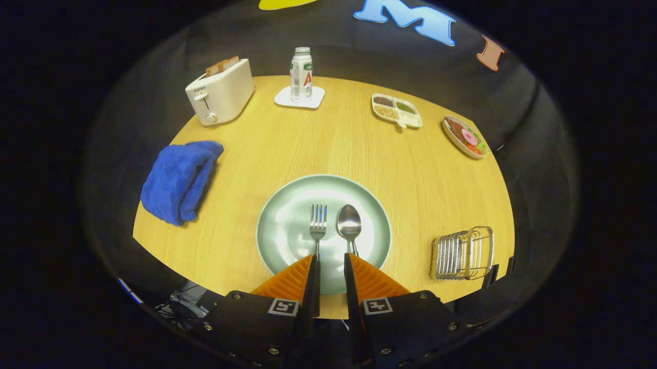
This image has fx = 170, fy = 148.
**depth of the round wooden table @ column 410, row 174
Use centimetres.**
Approximately 31.5 cm.

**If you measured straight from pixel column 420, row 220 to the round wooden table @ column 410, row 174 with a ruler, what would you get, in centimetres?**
It comes to 11.1 cm.

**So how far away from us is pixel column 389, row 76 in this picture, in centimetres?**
Roughly 45.2 cm from the viewpoint.

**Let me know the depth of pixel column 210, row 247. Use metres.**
Maybe 0.192 m.

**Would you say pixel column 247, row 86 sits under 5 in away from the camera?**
No

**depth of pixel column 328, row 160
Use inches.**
Its depth is about 12.0 in.

